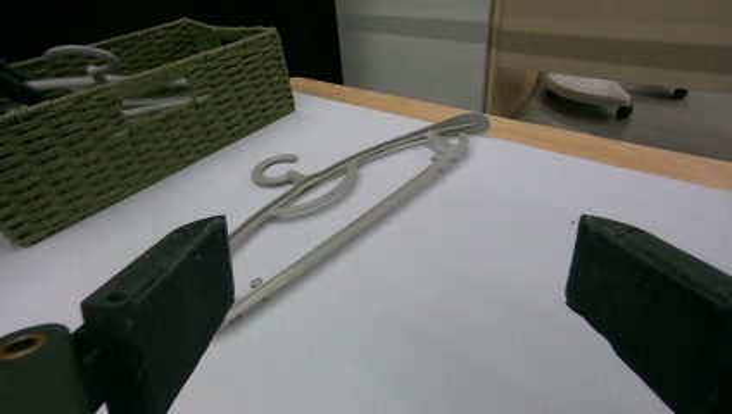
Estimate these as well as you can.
> Which one is less deep in the scene, the surface at (327, 188) or the surface at (363, 35)?
the surface at (327, 188)
> Tell me the distance from the viewpoint to the surface at (513, 28).
1337 millimeters
> Between the surface at (473, 195) and the surface at (240, 99), which is further from where the shot was taken?
the surface at (240, 99)
